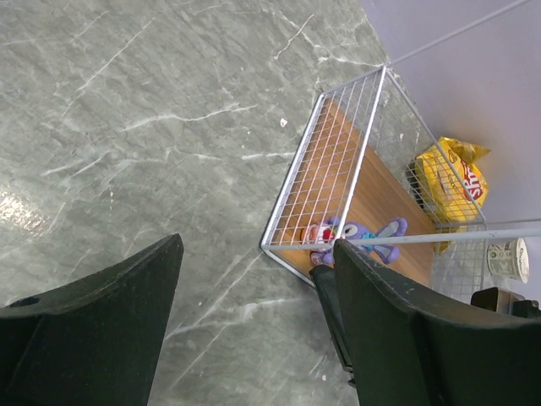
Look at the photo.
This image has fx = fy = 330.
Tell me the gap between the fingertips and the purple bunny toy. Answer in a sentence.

That's about 166 mm.

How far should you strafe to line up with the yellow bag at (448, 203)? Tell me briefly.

271 mm right, approximately.

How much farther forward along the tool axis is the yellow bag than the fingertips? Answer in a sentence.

That'd be 238 mm.

